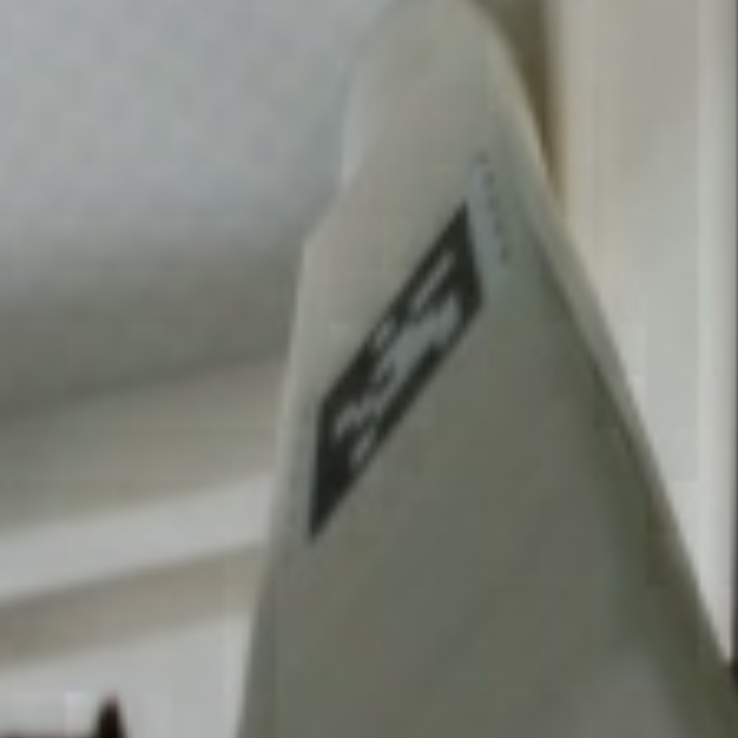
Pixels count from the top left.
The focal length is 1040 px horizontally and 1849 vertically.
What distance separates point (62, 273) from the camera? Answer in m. 0.192
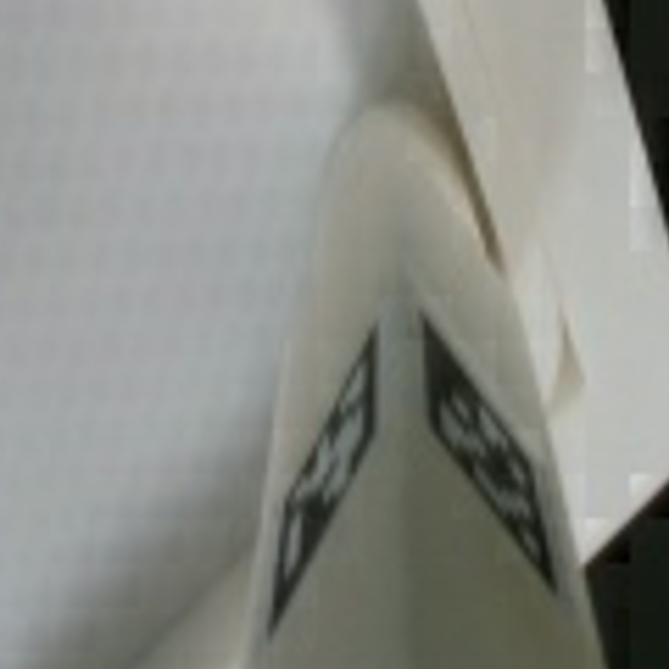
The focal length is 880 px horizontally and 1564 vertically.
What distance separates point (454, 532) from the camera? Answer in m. 0.088
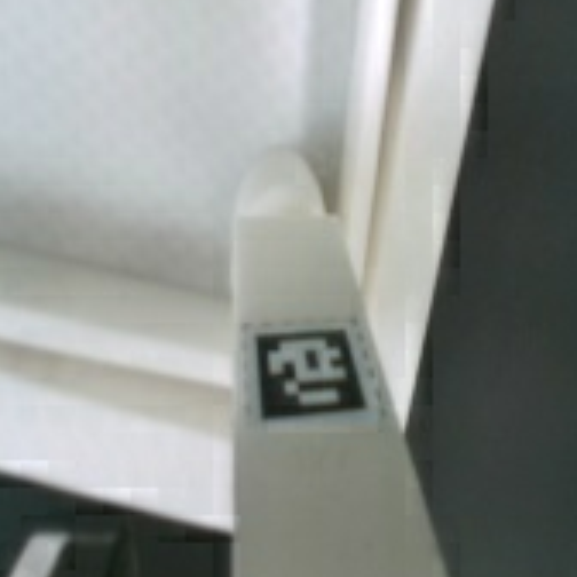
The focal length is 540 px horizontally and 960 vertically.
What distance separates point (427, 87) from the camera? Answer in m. 0.159
